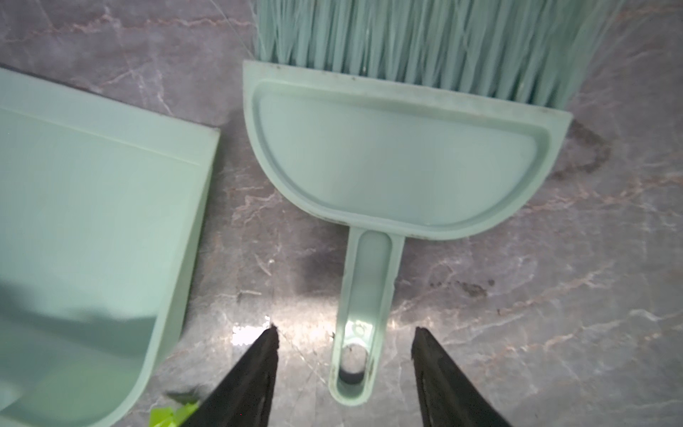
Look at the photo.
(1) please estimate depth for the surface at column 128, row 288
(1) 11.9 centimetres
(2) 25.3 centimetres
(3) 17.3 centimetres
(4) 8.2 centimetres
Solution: (1) 11.9 centimetres
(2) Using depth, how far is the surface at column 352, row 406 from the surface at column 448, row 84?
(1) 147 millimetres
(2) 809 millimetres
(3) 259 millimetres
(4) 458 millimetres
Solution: (1) 147 millimetres
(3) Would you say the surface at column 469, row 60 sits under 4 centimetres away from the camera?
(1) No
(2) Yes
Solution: (1) No
